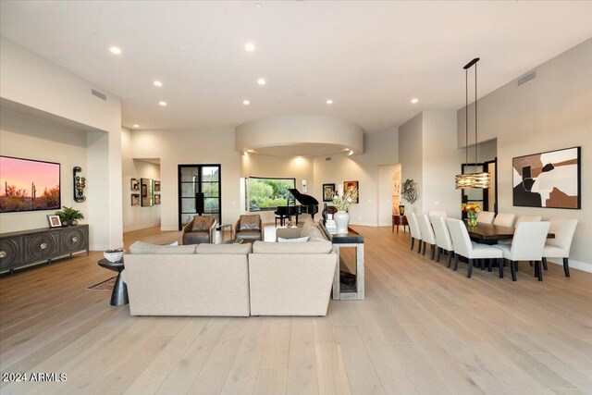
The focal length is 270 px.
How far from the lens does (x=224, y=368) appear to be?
2.22m

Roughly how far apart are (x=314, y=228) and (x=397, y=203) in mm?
10872

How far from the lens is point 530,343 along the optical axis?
8.38 ft

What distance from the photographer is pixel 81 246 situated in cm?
621

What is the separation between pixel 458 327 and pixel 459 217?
6.42 m

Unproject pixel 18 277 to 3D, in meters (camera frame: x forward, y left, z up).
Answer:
(4.73, 4.80, -1.39)

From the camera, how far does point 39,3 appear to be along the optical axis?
3.58 metres

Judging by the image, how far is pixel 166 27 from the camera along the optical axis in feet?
13.4

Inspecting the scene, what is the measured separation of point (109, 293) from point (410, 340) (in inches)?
159

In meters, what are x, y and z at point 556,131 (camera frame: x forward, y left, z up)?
(5.31, -5.06, 1.28)

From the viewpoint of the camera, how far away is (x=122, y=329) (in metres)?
2.89

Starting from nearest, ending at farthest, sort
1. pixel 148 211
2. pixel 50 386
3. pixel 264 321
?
1. pixel 50 386
2. pixel 264 321
3. pixel 148 211

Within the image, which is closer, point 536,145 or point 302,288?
point 302,288

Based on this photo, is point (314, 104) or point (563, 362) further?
point (314, 104)

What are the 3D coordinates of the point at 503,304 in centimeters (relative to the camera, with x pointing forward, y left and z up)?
(345, -262, -135)

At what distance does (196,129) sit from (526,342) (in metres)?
10.7

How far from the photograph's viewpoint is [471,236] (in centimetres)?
464

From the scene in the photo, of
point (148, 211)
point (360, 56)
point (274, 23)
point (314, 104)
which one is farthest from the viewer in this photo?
point (148, 211)

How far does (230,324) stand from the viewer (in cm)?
298

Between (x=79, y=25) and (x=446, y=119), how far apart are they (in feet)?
29.2

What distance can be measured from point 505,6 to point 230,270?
4943 mm

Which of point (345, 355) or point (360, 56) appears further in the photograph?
point (360, 56)

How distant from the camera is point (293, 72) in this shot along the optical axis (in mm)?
5641
